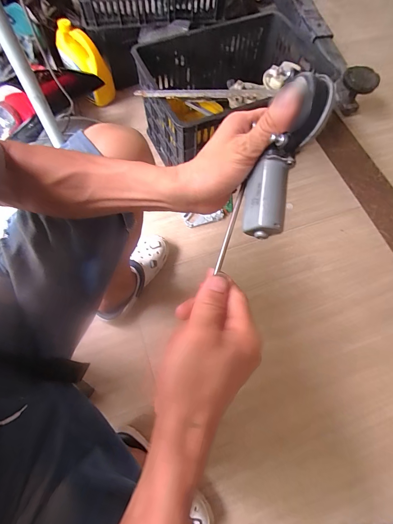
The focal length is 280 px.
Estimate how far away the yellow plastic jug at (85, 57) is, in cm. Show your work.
Edge pixels: (57, 20), (111, 102)
Actual span ≈ 32.8 cm
Apparent span = √((111 - 57)² + (102 - 20)²) = 98 px
Distance = focal length × actual span / apparent span = 280 × 32.8 / 98 = 93.7 cm
